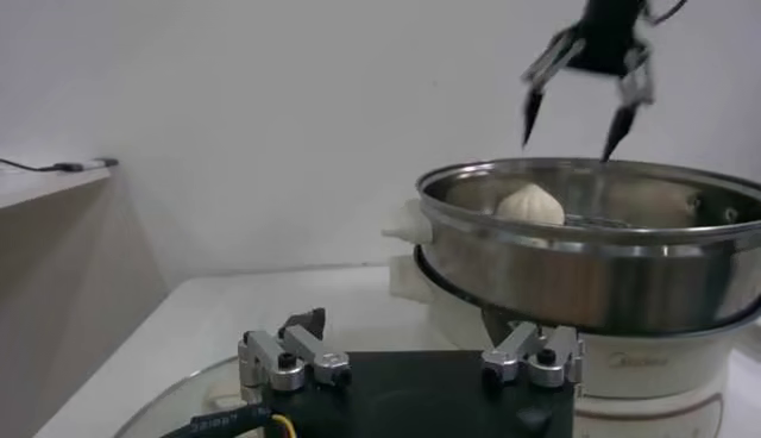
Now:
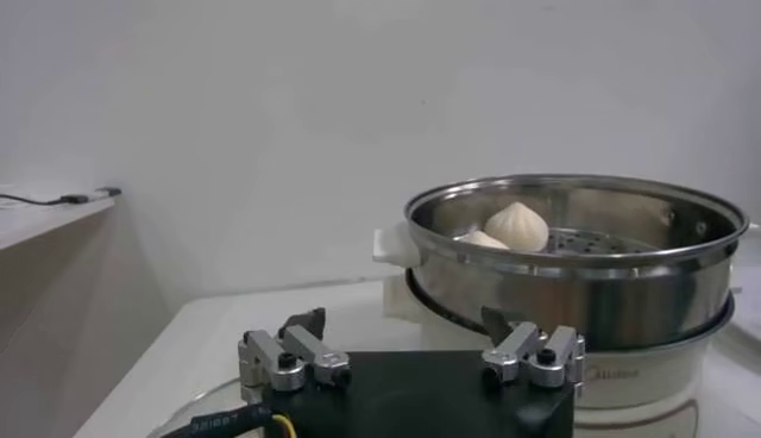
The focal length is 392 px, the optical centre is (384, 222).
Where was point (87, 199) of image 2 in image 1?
[82, 168]
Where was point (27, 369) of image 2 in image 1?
[20, 342]
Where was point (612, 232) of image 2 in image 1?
[631, 220]
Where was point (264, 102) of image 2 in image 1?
[271, 75]
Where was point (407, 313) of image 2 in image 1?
[415, 293]
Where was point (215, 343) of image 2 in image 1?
[212, 321]
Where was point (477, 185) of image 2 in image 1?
[492, 165]
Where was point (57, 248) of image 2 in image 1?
[53, 218]
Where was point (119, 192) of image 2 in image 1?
[116, 163]
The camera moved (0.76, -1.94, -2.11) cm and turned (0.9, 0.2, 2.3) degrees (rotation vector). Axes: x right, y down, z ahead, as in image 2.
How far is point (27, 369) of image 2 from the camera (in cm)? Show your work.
In image 1: (20, 342)
Lens distortion: small
Corrected for the turn = (20, 342) rotated by (-0.9, -0.2, -2.3) degrees = (21, 364)
Parallax in x = 21 − 27 = -6 px, too small to triangulate
Depth ≈ 76.5 cm
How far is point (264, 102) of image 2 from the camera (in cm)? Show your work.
In image 1: (271, 75)
Lens distortion: small
Corrected for the turn = (271, 75) rotated by (-0.9, -0.2, -2.3) degrees = (264, 86)
Parallax in y = 86 − 102 = -16 px
Pixels from centre = 86 − 222 = -136 px
Depth = (focal length × move down − pixels from centre × move ahead) ÷ parallax = (392 × (-1.94) − (-136) × (-2.11)) ÷ (-16) = (-760.48 − 286.96) ÷ (-16) = -1047.44 ÷ (-16) = 65.5 cm
